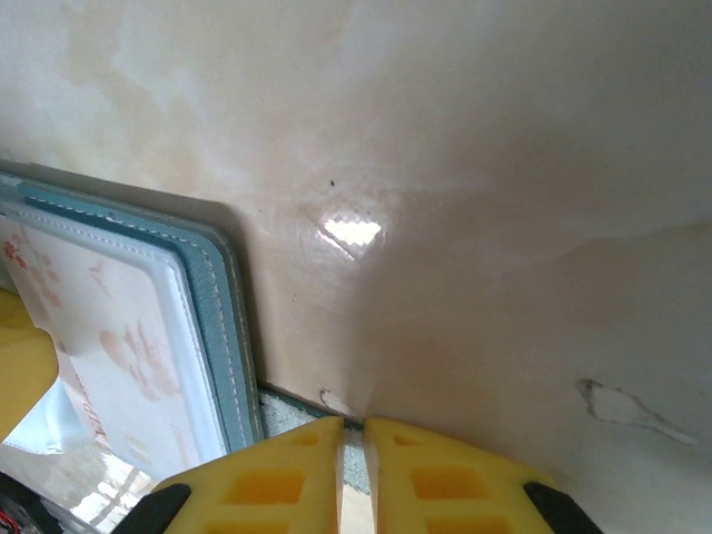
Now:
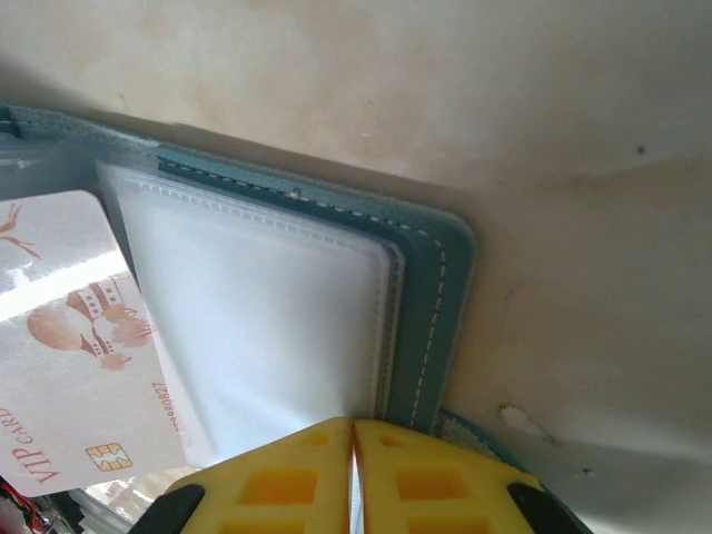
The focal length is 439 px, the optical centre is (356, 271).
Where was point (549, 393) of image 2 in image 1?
[341, 374]
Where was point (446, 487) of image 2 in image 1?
on the gripper
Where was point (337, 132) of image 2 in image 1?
[151, 175]
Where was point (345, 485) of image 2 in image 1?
on the gripper
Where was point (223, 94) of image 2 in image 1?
[72, 147]
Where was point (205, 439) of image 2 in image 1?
[116, 439]
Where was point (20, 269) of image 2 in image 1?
out of view
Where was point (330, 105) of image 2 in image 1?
[141, 155]
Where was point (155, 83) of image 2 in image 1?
[26, 139]
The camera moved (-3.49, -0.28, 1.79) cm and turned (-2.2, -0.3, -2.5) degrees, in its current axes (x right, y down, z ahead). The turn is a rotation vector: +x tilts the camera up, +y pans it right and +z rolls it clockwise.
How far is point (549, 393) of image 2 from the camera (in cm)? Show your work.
Same point in image 1: (341, 374)
Lens distortion: small
With the camera's turn undone = (341, 374) rotated by (2.2, 0.3, 2.5) degrees = (339, 356)
Parallax in x = 339 - 549 = -210 px
Pixels from centre = 339 - 356 = -17 px
Depth = (focal length * move right - pixels from centre * move ahead) / parallax = (439 * (-3.49) - (-17) * 1.79) / (-210) = (-1532.11 - (-30.43)) / (-210) = -1501.68 / (-210) = 7.2 cm
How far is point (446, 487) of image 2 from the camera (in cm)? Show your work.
Same point in image 1: it moves with the camera, so can't triangulate
Estimated depth ~ 7.1 cm
